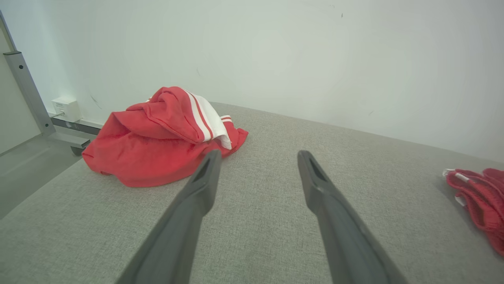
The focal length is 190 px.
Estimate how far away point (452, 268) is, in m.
0.186
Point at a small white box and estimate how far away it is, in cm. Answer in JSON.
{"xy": [65, 105], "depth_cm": 77.9}
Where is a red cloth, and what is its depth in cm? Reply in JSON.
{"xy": [462, 182], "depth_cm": 25.2}
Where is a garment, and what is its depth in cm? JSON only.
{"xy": [154, 141], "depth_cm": 21.5}
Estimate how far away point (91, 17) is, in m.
0.606
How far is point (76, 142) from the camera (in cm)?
73.1
